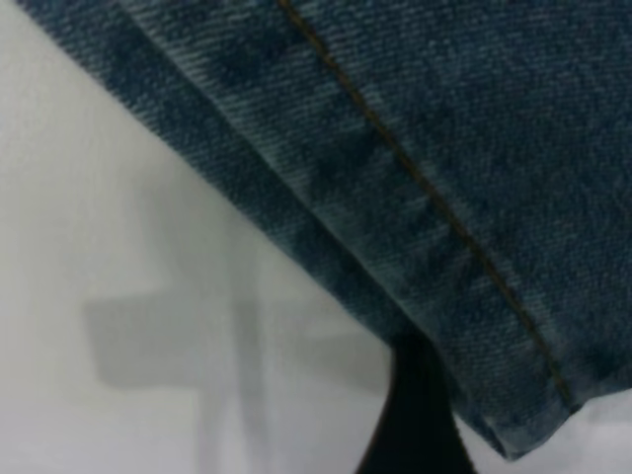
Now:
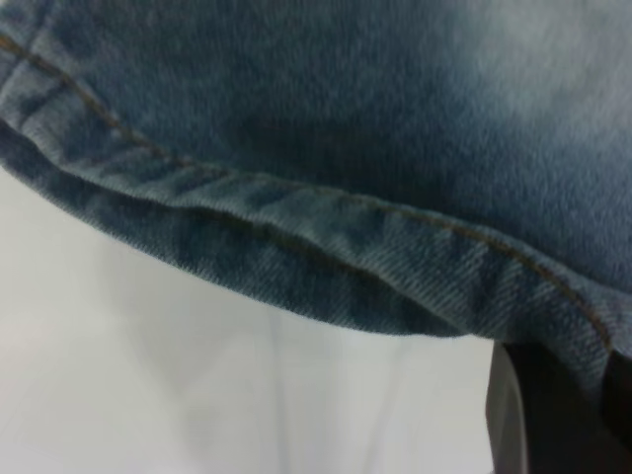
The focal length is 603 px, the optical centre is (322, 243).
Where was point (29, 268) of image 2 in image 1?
out of view
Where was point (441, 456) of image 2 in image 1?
out of view
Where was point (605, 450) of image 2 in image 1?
on the gripper
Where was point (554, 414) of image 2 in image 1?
on the gripper
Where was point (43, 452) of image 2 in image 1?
out of view
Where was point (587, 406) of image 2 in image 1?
on the gripper
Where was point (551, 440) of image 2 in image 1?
on the gripper
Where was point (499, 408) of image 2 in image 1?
on the gripper
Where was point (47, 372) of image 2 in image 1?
out of view
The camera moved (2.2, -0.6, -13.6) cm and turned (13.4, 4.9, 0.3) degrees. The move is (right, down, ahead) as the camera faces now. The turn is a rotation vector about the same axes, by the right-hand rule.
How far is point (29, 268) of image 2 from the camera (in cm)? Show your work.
Match in image 1: out of view, so can't triangulate
Estimated depth ≈ 22.4 cm
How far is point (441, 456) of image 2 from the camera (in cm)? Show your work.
Match in image 1: out of view, so can't triangulate
Estimated depth ≈ 29.1 cm
